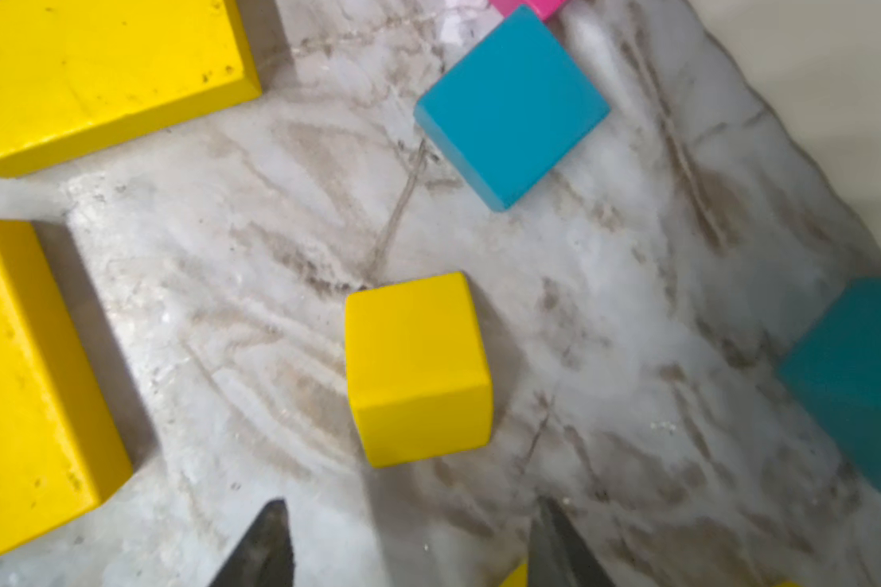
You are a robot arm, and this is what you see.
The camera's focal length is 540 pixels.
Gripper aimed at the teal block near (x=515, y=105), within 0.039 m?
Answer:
Nope.
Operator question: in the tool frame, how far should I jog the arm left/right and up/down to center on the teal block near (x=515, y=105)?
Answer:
Right: 0.020 m and up: 0.059 m.
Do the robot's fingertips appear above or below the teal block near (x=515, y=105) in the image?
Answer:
Below.
